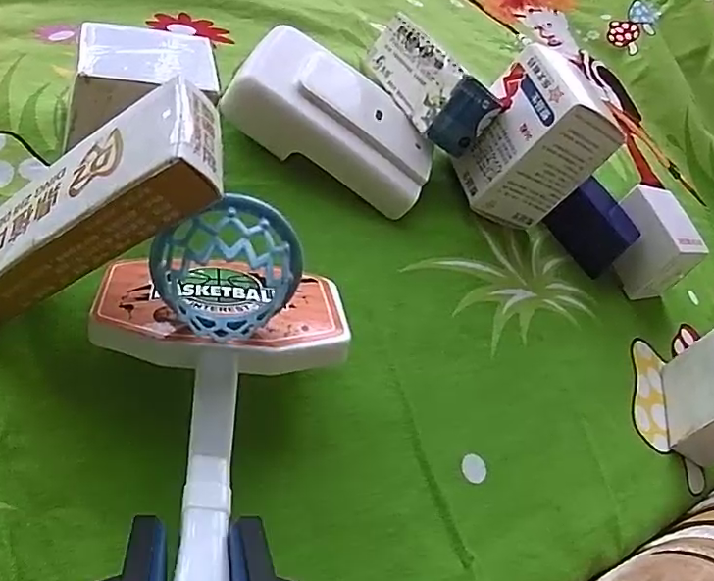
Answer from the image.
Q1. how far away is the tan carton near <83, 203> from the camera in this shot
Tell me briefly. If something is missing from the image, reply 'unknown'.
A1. Along the camera's viewing axis, the tan carton near <83, 203> is 11.9 centimeters out.

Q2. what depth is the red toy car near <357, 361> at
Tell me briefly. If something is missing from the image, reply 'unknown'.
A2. unknown

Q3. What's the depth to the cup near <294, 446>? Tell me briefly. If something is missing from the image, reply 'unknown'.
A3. unknown

